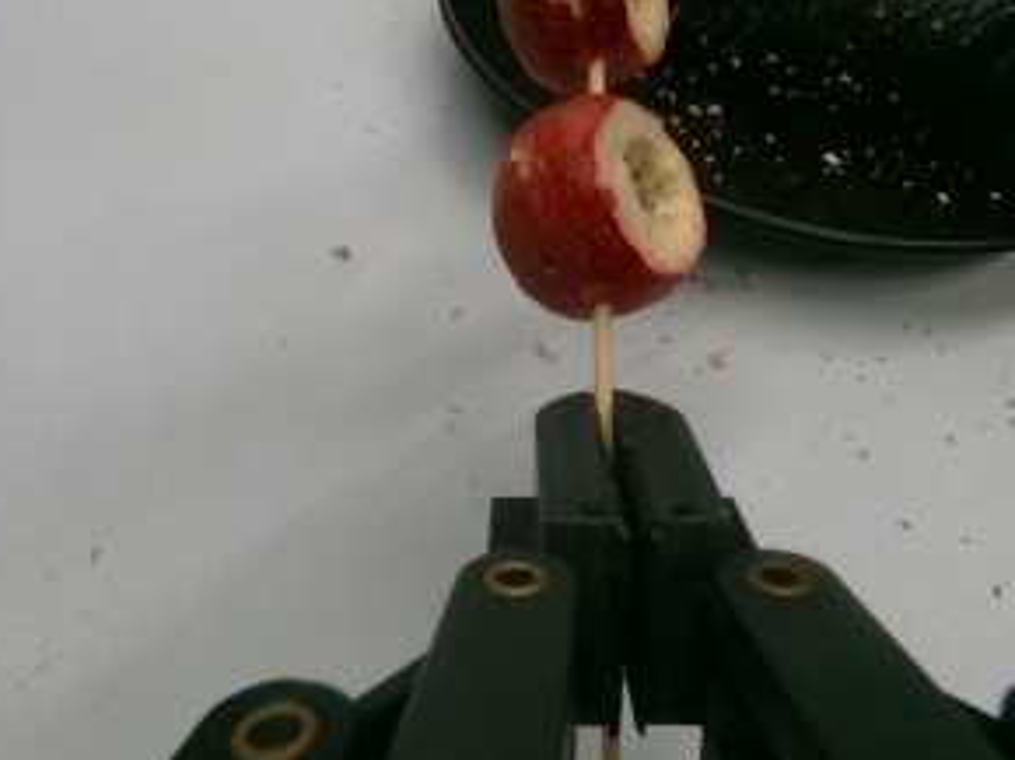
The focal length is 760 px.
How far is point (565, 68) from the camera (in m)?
0.10
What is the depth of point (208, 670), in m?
0.12
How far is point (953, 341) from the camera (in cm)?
18.0
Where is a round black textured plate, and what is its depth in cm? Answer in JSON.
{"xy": [936, 124], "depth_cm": 21.7}
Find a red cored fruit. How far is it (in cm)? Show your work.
Position in the image: (600, 215)
Endpoints: (545, 109), (642, 303)
Apparent size = √((642 − 545)² + (303 − 109)²) = 217 px
Actual size ≈ 2.5 cm
Depth = focal length × actual size / apparent size = 760 × 2.5 / 217 = 8.8 cm
